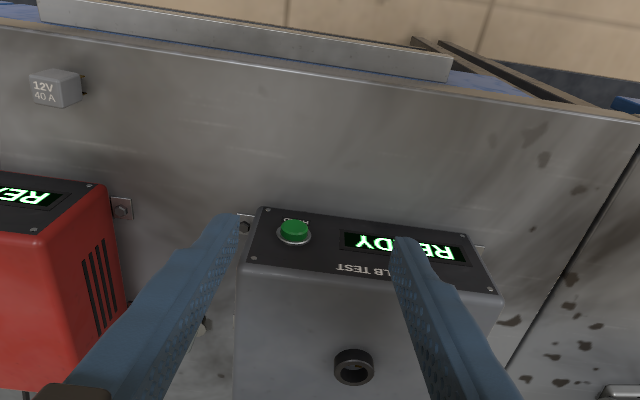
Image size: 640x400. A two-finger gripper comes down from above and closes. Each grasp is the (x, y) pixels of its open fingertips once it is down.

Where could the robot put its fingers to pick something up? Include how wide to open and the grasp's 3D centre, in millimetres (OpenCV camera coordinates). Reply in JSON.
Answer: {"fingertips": [[40, 39], [99, 122]], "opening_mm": 80, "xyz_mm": [-227, -107, 338]}

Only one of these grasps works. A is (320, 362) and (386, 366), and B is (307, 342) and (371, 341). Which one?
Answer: A

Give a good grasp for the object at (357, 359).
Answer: [[323, 364], [384, 362]]

